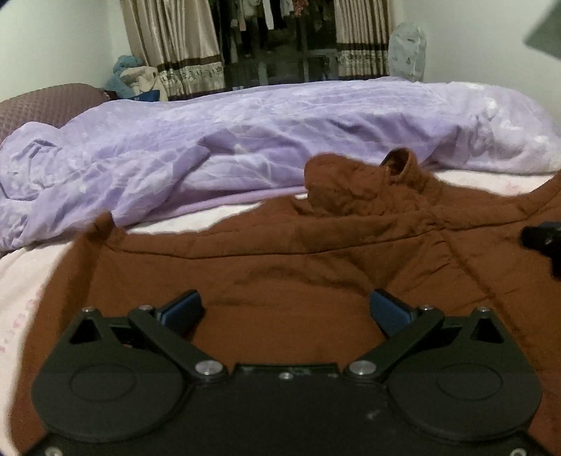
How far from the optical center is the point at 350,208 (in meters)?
0.216

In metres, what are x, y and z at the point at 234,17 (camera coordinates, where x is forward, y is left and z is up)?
(2.006, 0.605, 2.188)

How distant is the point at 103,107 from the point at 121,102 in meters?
0.157

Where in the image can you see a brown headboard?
[46, 102]

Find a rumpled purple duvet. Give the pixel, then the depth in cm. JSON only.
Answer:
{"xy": [245, 140], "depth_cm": 34.4}

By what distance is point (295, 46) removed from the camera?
8.349ft

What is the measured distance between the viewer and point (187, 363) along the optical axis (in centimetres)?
6.0

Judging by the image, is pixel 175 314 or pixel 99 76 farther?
pixel 99 76

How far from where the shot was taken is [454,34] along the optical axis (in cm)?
119.6

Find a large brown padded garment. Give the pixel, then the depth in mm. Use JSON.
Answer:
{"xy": [281, 267], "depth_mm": 154}

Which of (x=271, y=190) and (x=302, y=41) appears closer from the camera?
(x=271, y=190)

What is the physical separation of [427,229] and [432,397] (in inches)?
5.51

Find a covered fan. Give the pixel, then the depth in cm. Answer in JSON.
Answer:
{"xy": [407, 49], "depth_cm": 166.1}

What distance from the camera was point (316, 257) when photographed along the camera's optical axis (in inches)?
6.27

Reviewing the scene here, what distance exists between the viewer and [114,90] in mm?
1557

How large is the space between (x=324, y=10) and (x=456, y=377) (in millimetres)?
3213

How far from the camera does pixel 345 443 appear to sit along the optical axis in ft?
0.119

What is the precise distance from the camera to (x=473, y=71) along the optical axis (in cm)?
119.1

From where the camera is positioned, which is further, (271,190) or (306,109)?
(306,109)

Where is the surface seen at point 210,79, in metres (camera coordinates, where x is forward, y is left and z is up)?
(1.794, 0.656, 1.196)

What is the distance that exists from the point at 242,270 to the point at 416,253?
4.34 inches
